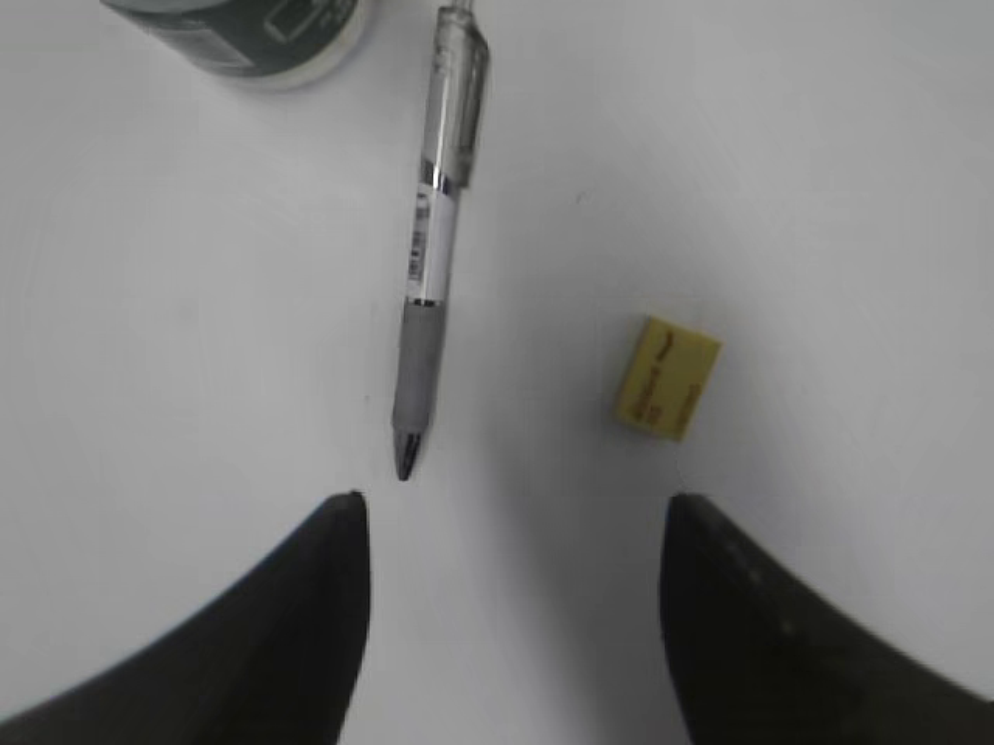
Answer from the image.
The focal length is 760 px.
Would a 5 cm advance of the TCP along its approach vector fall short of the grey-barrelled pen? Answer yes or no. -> Yes
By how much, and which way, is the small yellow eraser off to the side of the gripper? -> Right: 4.8 cm
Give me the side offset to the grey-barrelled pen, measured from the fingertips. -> Left: 1.3 cm
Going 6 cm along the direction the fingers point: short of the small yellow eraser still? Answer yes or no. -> Yes
